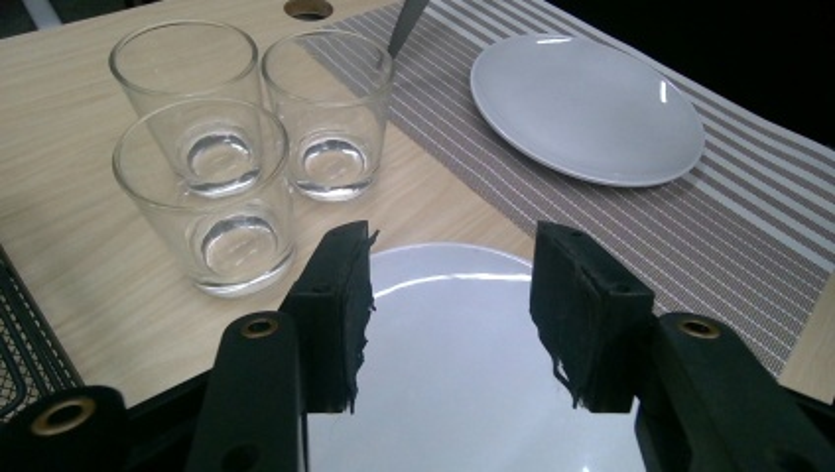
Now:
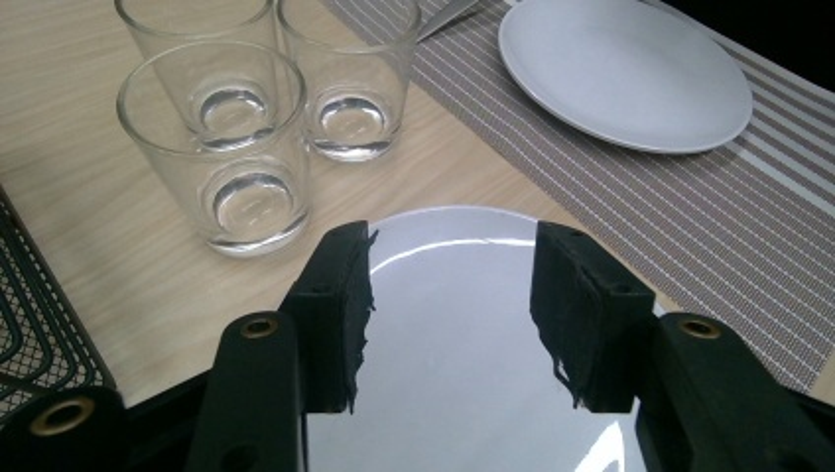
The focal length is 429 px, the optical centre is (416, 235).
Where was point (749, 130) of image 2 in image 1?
[703, 162]
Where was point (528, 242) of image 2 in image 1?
[500, 276]
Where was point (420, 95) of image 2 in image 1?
[397, 135]
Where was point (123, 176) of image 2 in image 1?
[113, 220]
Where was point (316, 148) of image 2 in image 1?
[299, 189]
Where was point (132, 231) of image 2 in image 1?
[123, 274]
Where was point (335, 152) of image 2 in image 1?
[318, 192]
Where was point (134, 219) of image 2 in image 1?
[124, 262]
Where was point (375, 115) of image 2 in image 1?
[355, 155]
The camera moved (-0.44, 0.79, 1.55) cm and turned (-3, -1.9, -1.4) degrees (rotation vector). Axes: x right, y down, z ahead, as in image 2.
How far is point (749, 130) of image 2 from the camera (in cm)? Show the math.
Match in image 1: (703, 162)
Lens distortion: small
With the camera's turn undone = (703, 162) rotated by (3, 1.9, 1.4) degrees = (729, 144)
Disparity in x = 729 − 749 = -20 px
Pixels from centre = 729 − 416 = 313 px
Depth = (focal length × move right − pixels from centre × move ahead) / disparity = (429 × (-0.44) − 313 × 1.55) / (-20) = (-188.76 − 485.15) / (-20) = -673.91 / (-20) = 33.7 cm
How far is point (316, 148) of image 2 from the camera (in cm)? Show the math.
Match in image 1: (299, 189)
Lens distortion: small
With the camera's turn undone = (299, 189) rotated by (3, 1.9, 1.4) degrees = (315, 164)
Disparity in y = 164 − 148 = 16 px
Pixels from centre = 164 − 235 = -71 px
Depth = (focal length × move down − pixels from centre × move ahead) / disparity = (429 × 0.79 − (-71) × 1.55) / 16 = (338.91 − (-110.05)) / 16 = 448.96 / 16 = 28.1 cm
